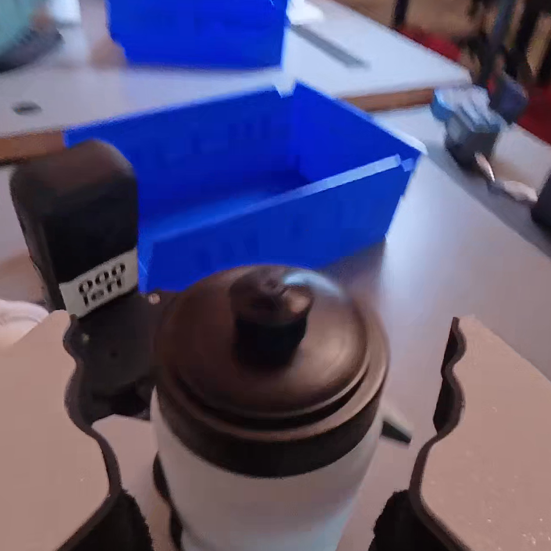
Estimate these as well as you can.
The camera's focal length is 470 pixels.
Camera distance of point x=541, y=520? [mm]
Estimated at 66 mm.
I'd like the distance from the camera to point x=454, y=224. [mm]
Around 562 mm.
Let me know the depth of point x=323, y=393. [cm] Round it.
Roughly 11 cm.
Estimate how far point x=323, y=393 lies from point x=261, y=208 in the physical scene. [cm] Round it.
Approximately 28 cm.
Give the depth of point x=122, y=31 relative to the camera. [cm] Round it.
About 81 cm.
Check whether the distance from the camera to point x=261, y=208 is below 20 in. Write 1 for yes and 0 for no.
1
